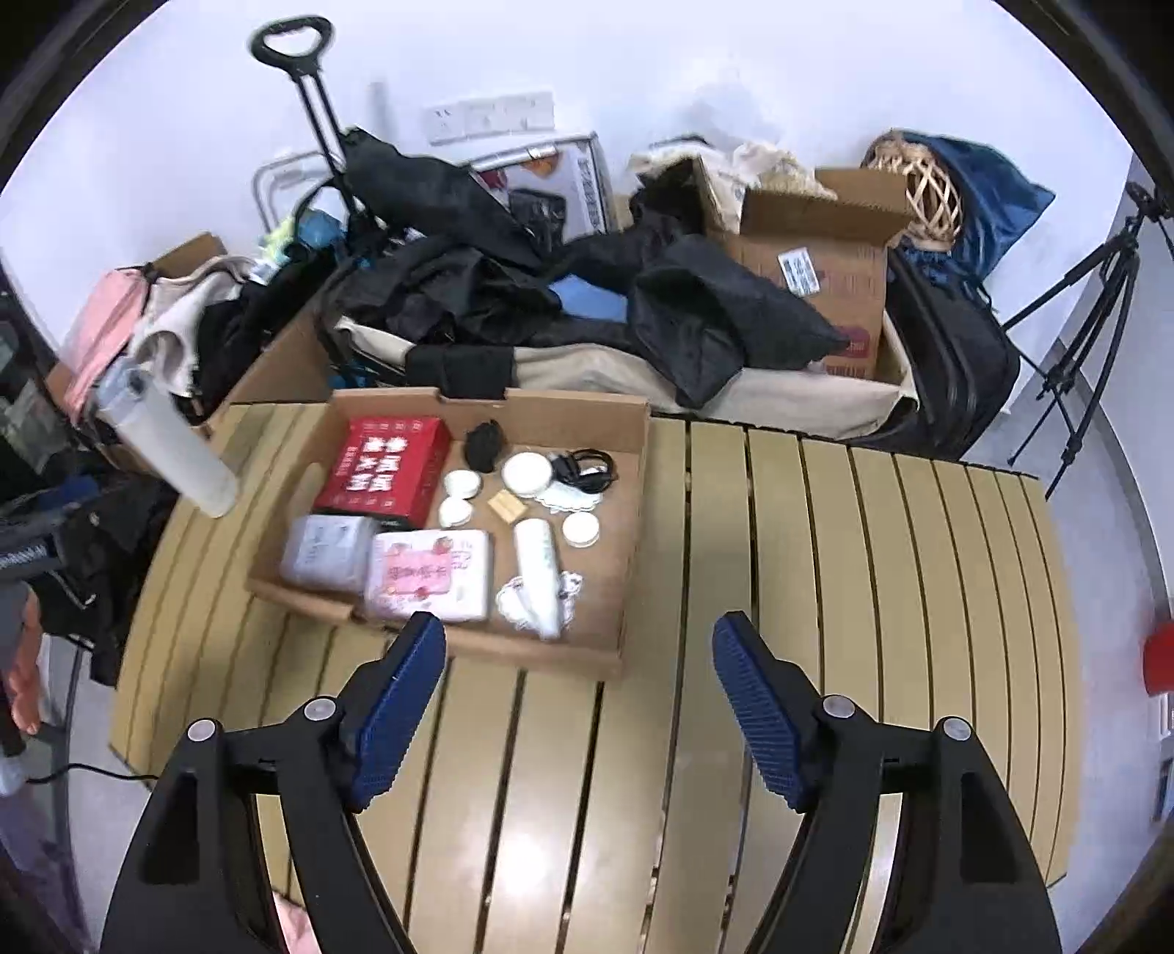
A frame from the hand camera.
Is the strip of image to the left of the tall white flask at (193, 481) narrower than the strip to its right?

yes

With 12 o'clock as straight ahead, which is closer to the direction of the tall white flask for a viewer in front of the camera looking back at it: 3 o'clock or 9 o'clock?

3 o'clock

